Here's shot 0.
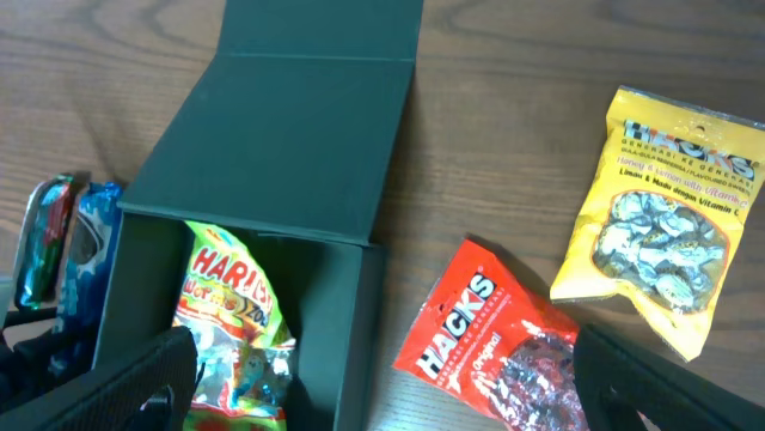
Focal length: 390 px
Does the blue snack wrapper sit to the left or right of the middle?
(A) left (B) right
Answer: A
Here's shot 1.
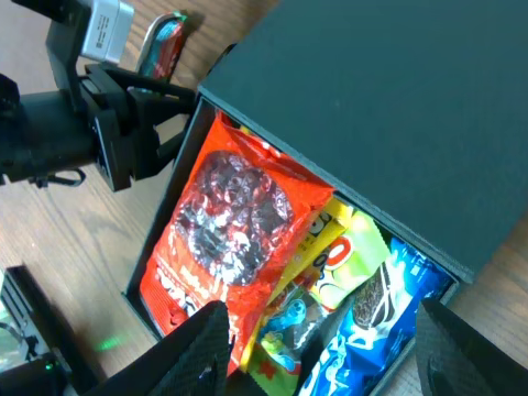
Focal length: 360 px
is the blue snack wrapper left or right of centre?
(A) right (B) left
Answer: A
